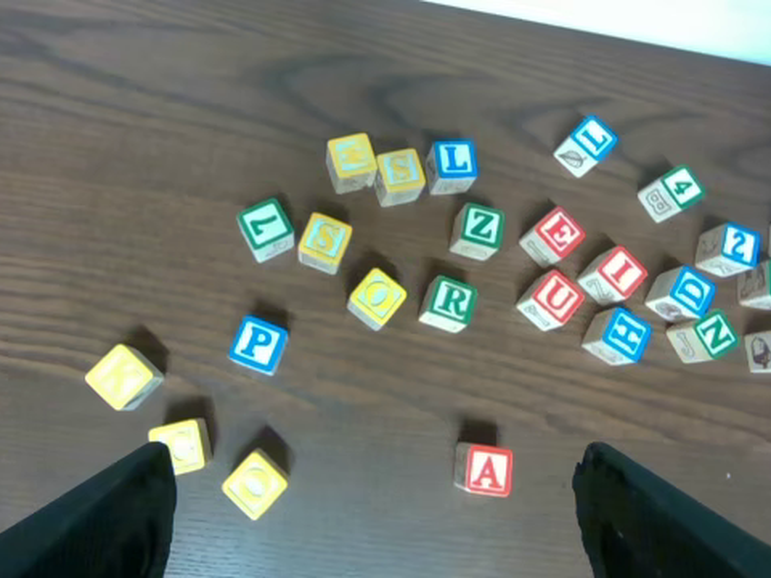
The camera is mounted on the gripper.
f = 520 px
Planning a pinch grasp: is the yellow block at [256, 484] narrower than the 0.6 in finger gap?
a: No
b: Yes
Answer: a: No
